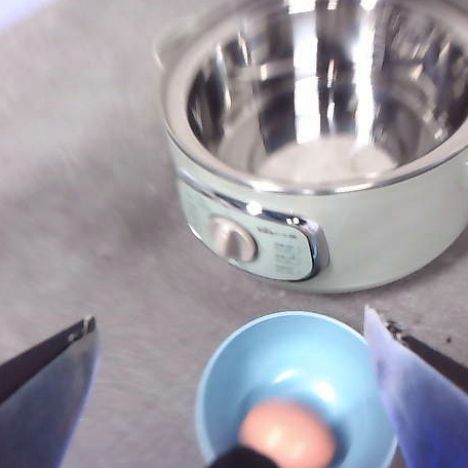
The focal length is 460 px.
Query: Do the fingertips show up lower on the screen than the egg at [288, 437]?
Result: no
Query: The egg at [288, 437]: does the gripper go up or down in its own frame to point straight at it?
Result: down
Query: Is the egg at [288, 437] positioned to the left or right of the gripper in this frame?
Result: right
